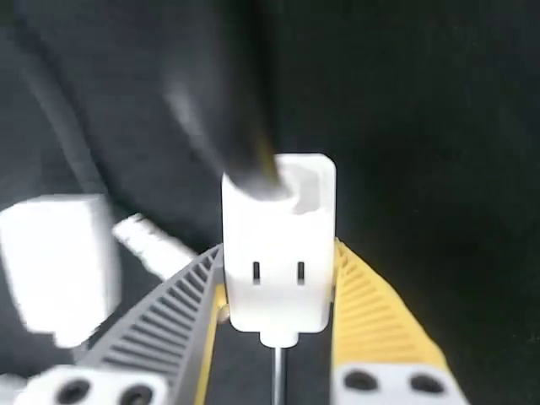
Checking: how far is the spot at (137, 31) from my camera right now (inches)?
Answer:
I'd say 5.5in.
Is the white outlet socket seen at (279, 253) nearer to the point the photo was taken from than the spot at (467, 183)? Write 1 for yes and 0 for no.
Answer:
1
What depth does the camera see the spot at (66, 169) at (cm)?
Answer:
Approximately 15.5cm.
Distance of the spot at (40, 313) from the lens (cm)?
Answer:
I'd say 14.6cm.
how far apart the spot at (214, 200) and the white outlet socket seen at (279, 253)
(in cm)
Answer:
About 5.2cm apart.
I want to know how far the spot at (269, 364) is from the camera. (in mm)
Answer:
The depth is 166mm.
